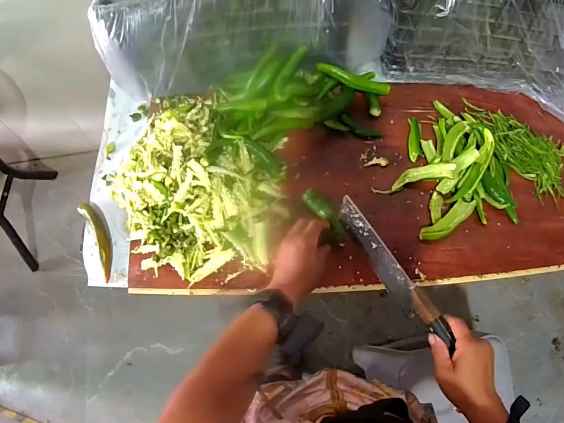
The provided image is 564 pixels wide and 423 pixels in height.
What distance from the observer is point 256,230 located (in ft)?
1.918

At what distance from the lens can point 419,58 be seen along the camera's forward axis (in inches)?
25.11

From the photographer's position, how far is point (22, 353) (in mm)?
1215

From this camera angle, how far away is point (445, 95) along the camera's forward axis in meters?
0.670

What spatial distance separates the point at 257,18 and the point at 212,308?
101.3 centimetres

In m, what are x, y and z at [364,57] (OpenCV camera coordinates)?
(0.171, -0.321, 0.702)

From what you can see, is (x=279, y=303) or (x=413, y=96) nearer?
(x=279, y=303)

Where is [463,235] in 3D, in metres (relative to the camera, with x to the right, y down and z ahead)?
(0.309, 0.040, 0.568)

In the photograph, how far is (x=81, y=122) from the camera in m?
1.329

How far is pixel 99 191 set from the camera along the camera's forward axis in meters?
0.654

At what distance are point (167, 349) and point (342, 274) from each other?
3.115ft

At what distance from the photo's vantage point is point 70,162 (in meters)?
1.562

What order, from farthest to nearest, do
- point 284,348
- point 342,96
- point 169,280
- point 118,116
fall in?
point 118,116
point 342,96
point 169,280
point 284,348

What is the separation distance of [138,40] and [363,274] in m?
0.526

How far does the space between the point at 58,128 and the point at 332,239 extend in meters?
1.348

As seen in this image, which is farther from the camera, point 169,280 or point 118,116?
point 118,116

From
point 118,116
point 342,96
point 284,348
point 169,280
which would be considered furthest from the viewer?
point 118,116

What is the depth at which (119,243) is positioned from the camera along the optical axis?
24.09 inches

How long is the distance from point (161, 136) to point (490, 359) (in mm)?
594

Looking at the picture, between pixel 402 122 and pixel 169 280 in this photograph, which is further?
pixel 402 122

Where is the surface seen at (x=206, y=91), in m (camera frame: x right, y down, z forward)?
(-0.151, -0.241, 0.695)

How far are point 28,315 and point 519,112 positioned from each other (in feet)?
6.137

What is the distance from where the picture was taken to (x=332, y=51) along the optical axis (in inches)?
24.10
